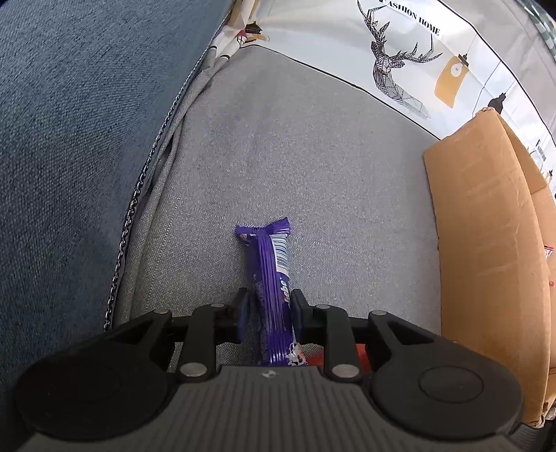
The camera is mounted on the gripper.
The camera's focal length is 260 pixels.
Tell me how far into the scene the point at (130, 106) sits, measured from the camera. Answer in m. 0.089 meters
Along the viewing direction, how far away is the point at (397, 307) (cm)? 21.2 centimeters
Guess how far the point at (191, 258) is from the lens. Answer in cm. 16.8 centimeters
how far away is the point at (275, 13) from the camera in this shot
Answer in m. 0.299 meters
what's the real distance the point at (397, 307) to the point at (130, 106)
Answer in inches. 9.7 inches
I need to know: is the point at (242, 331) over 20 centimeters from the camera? no
